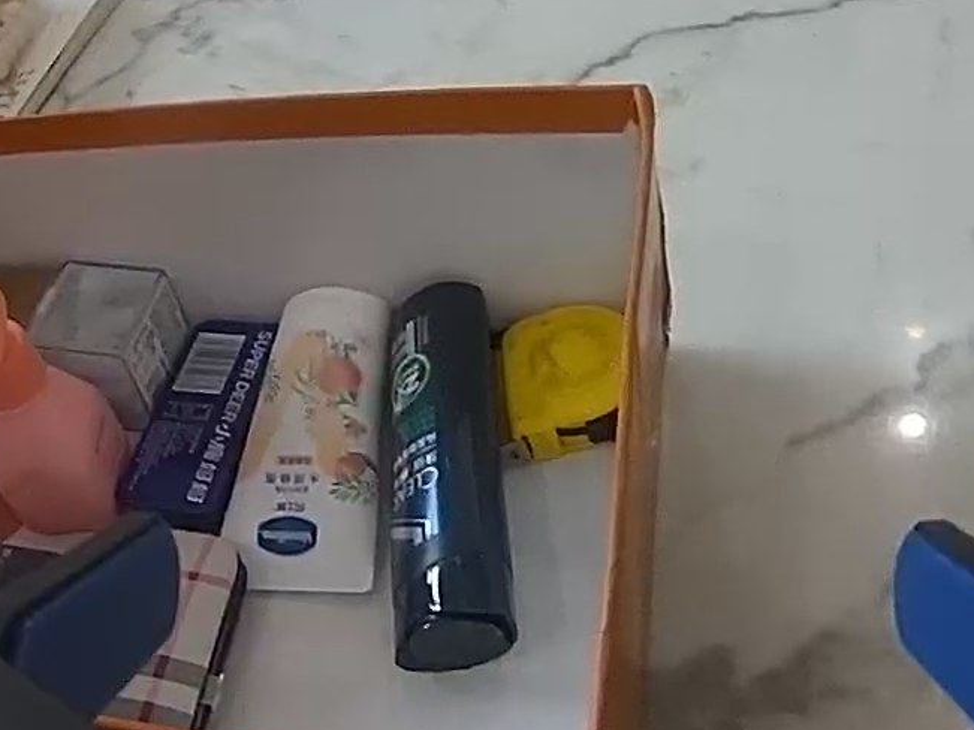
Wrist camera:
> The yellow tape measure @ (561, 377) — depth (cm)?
approximately 37.6 cm
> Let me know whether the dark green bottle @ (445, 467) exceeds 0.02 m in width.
yes
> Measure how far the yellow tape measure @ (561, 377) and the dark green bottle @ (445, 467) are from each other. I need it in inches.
approximately 2.2 in
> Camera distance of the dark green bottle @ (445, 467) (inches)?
approximately 13.4 in
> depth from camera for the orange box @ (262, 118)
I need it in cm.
approximately 35.4 cm
